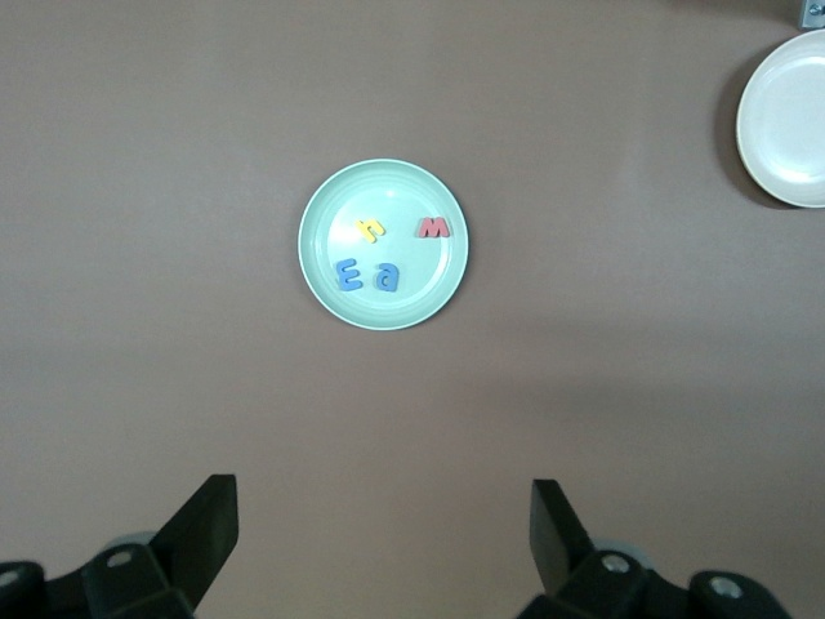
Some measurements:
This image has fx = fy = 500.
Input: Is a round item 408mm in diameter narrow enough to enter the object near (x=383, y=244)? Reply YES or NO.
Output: NO
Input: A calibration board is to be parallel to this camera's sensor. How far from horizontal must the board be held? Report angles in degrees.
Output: 5
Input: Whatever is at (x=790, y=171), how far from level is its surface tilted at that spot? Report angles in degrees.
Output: 5
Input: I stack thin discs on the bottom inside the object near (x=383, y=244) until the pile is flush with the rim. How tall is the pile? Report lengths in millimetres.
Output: 19
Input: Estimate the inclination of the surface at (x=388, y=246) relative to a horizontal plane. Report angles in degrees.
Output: 1
